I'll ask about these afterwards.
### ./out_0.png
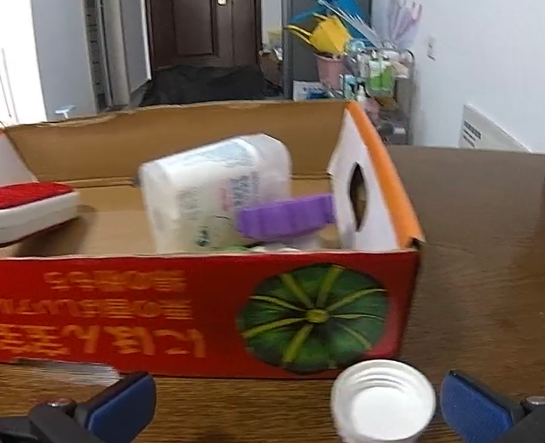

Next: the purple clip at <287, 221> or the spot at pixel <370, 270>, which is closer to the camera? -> The spot at pixel <370, 270>.
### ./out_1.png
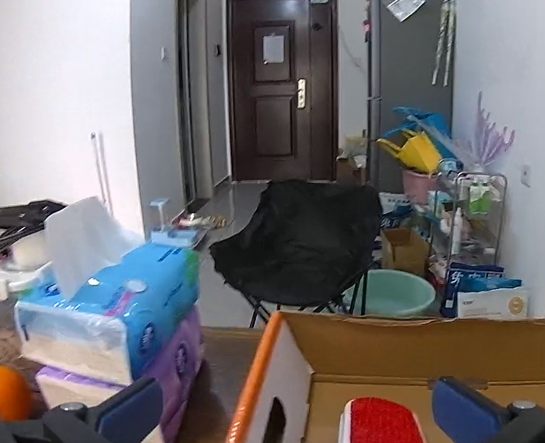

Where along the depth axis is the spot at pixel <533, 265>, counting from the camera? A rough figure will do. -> 141 centimetres.
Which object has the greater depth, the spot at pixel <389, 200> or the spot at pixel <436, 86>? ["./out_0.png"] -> The spot at pixel <436, 86>.
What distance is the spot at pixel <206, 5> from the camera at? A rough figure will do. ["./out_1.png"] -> 367 centimetres.
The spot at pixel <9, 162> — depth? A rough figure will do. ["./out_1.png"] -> 259 centimetres.
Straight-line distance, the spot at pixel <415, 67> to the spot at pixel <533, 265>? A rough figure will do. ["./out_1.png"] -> 168 centimetres.
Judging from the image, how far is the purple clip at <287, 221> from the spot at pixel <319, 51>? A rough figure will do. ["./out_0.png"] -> 255 centimetres.
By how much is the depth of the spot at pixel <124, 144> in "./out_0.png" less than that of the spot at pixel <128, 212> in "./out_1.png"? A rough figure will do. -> 223 centimetres.
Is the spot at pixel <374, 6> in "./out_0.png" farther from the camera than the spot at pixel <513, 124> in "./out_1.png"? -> Yes.
